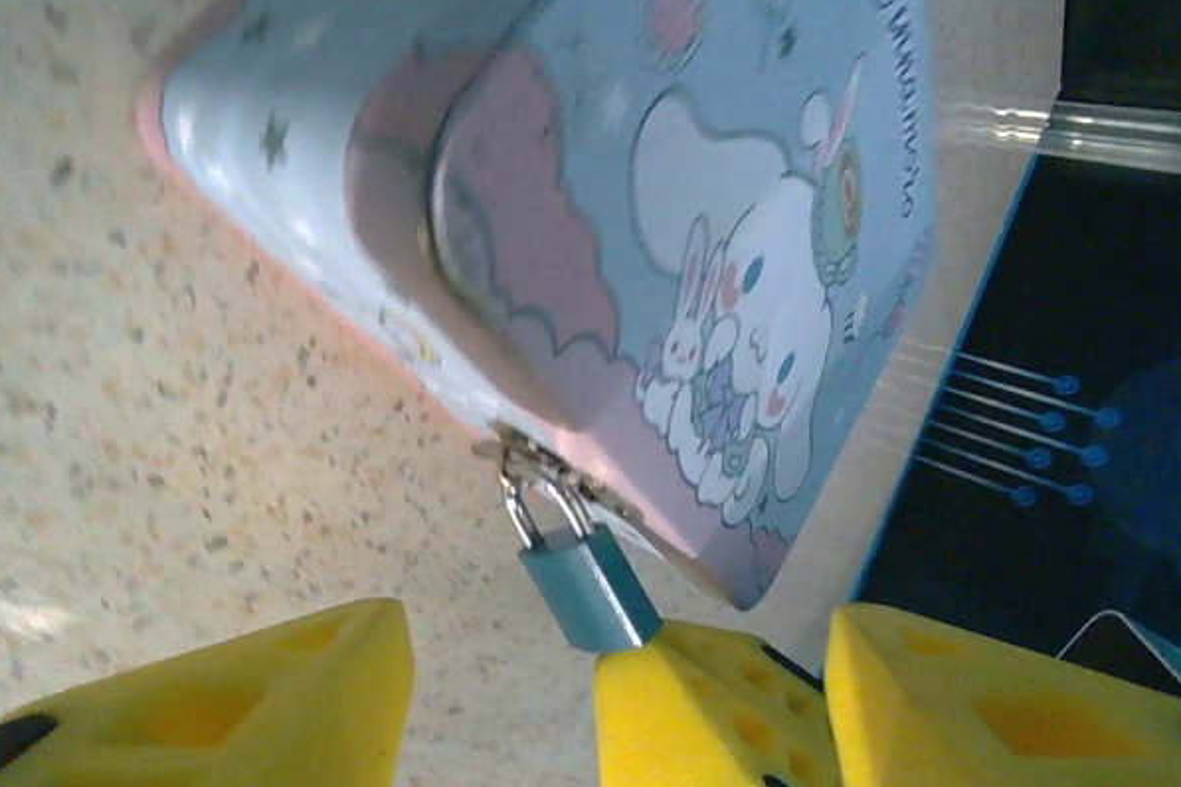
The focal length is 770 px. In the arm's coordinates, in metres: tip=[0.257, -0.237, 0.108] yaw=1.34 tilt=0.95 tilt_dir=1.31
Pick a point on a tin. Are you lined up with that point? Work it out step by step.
Tin: pixel (626, 143)
Spot straight below the gripper: (202, 397)
Gap right in the image ≈ 0.031 m
Gap up in the image ≈ 0.051 m
Image right, in the arm's axes = (cos(yaw), sin(yaw)) = (cos(1.34), sin(1.34)) = (0.229, 0.973)
Image up, in the arm's axes = (-sin(yaw), cos(yaw)) = (-0.973, 0.229)
Move = gap right · image right + gap up · image up = 0.031 · (0.229, 0.973) + 0.051 · (-0.973, 0.229) = (-0.043, 0.042) m
Goal = tip + move = (0.257, -0.237) + (-0.043, 0.042) = (0.214, -0.195) m
Distance to move = √((-0.043)² + 0.042²) = 0.060 m
Lined up (within 0.02 m)? 0.060 ≥ 0.02, so no
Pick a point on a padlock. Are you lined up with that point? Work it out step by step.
Padlock: pixel (588, 588)
Spot straight below the gripper: (202, 397)
Gap right in the image ≈ 0.032 m
Gap up in the image ≈ -0.036 m
Image right, in the arm's axes = (cos(yaw), sin(yaw)) = (cos(1.34), sin(1.34)) = (0.229, 0.973)
Image up, in the arm's axes = (-sin(yaw), cos(yaw)) = (-0.973, 0.229)
Move = gap right · image right + gap up · image up = 0.032 · (0.229, 0.973) + (-0.036) · (-0.973, 0.229) = (0.042, 0.023) m
Goal = tip + move = (0.257, -0.237) + (0.042, 0.023) = (0.299, -0.214) m
Distance to move = √(0.042² + 0.023²) = 0.048 m
Lined up (within 0.02 m)? 0.048 ≥ 0.02, so no
